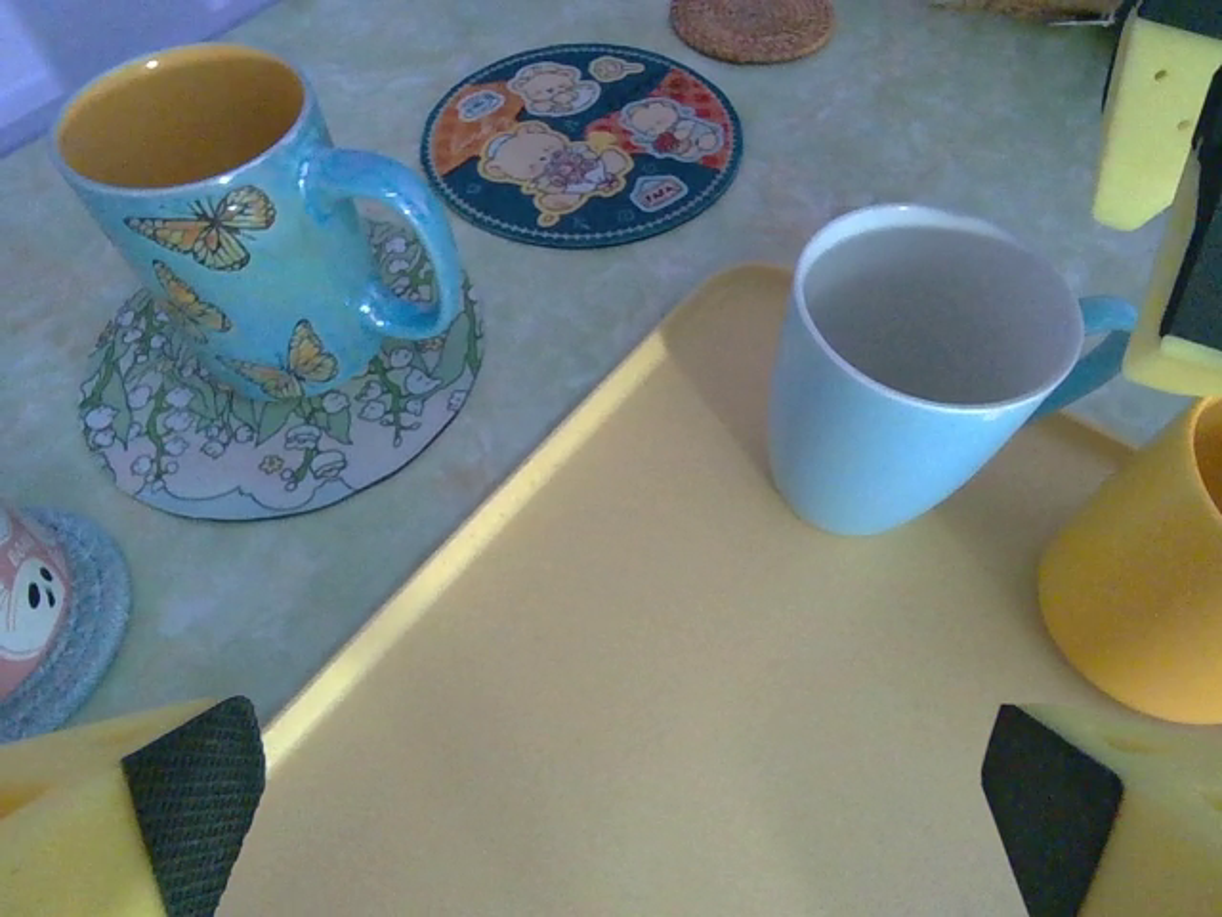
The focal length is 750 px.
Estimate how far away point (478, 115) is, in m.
0.44
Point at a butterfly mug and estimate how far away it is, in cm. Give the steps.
Position in the image: (197, 153)
Opposite edges: (152, 290), (347, 149)
Size in the image = √((347 - 152)² + (290 - 149)²) = 241 px
True size ≈ 8.8 cm
Depth = focal length × true size / size in the image = 750 × 8.8 / 241 = 27.4 cm
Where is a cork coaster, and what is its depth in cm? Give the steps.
Position in the image: (728, 29)
Opposite edges: (676, 31), (831, 31)
Size in the image = 831 - 676 = 155 px
True size ≈ 9.9 cm
Depth = focal length × true size / size in the image = 750 × 9.9 / 155 = 47.9 cm
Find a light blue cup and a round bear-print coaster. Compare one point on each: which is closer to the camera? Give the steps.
Light blue cup: at (930, 335), depth ≈ 26.3 cm
Round bear-print coaster: at (566, 144), depth ≈ 42.2 cm
Compare the depths: 26.3 < 42.2
Answer: light blue cup
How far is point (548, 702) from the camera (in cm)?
26.0
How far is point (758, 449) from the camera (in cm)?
31.3
